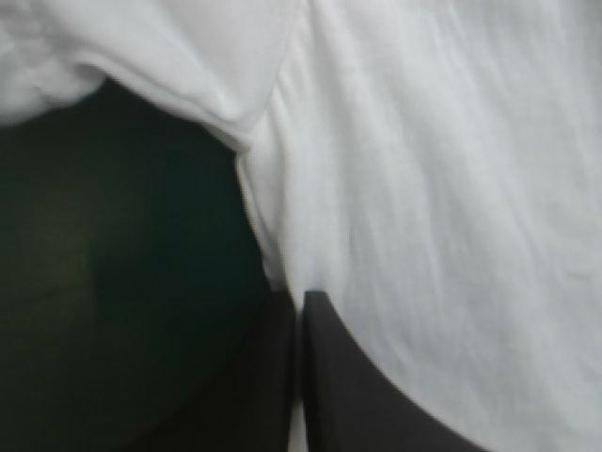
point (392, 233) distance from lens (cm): 11.6
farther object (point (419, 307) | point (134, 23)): point (419, 307)
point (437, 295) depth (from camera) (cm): 12.0
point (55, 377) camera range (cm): 12.2
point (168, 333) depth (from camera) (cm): 12.2
